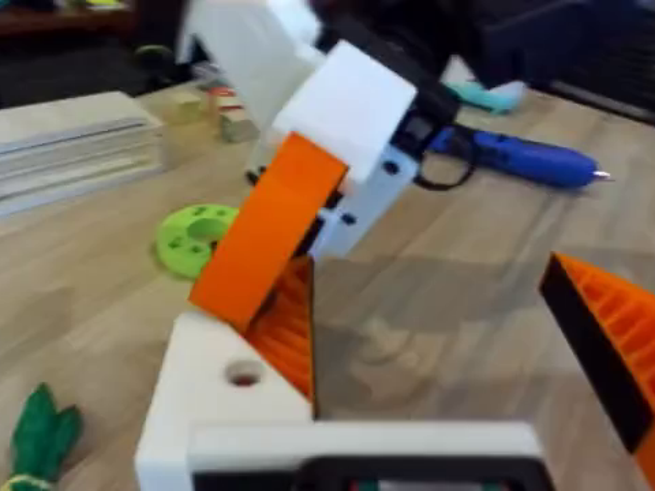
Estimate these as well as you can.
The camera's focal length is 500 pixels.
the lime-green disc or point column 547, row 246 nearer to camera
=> The lime-green disc
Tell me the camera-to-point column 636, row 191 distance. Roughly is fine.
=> Roughly 64cm
